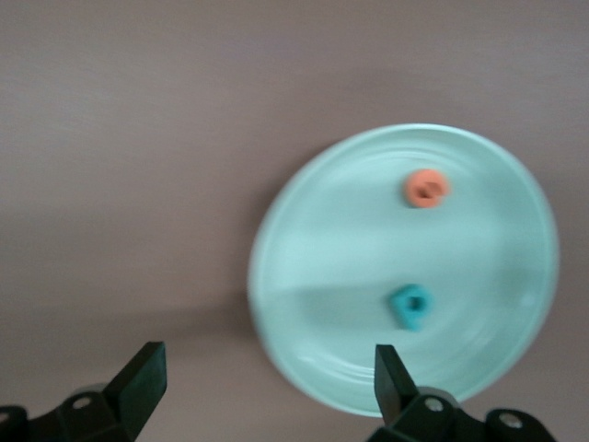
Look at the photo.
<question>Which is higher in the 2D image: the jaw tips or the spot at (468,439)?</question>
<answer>the jaw tips</answer>
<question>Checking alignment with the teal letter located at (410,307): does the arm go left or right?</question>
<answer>right</answer>
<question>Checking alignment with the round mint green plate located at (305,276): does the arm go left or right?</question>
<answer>right</answer>
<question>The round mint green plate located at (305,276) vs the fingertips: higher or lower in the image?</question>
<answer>higher</answer>
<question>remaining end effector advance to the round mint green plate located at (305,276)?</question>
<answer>7.8 cm</answer>
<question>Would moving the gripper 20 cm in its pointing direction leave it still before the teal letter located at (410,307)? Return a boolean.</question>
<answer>false</answer>
